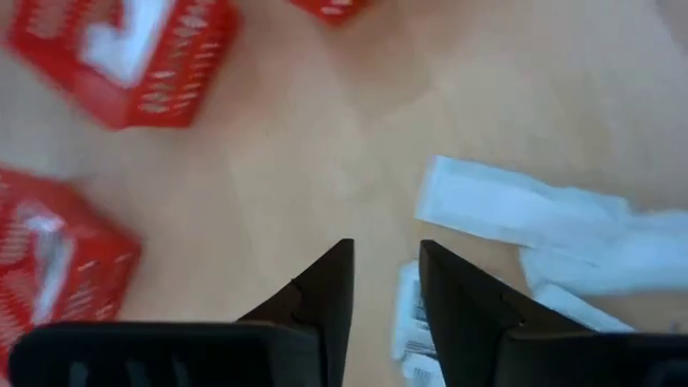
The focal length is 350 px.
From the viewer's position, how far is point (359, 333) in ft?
0.669

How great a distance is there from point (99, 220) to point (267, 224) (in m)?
0.139

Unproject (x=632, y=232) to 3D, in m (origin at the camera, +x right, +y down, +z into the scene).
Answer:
(0.129, 0.016, 0.155)

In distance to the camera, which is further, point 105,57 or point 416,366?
point 105,57

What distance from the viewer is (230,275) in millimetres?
237

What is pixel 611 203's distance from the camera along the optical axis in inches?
6.14

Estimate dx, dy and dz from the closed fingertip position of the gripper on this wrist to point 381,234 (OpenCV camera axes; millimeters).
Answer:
(10, 3, 95)

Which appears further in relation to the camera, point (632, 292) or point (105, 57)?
point (105, 57)

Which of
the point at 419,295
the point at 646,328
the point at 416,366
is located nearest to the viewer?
the point at 419,295

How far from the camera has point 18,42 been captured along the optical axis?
0.245 meters

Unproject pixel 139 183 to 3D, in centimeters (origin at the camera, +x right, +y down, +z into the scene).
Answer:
(-16.1, -1.0, 26.9)

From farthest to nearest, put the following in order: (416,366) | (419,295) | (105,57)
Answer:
1. (105,57)
2. (416,366)
3. (419,295)

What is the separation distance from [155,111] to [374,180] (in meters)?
0.147

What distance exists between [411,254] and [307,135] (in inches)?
3.74

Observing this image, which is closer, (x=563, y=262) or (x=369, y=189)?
(x=563, y=262)

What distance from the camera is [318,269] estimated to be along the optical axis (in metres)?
0.083

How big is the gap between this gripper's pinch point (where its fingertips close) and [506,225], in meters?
0.098

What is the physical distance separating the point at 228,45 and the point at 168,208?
0.410ft

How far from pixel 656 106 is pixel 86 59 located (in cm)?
37.7

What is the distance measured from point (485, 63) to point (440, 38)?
29 millimetres

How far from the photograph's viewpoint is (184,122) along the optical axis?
0.244 m

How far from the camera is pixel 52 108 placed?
0.316 m

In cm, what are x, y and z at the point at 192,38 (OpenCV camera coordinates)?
(-9.6, -9.9, 21.5)

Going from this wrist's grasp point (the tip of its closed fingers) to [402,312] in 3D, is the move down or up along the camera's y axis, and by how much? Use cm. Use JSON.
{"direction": "down", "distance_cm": 4.6}

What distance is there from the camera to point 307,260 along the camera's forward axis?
0.705 feet

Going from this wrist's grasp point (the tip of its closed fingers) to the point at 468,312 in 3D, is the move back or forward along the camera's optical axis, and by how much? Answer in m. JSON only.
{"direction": "back", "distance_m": 0.044}

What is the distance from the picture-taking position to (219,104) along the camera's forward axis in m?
0.243
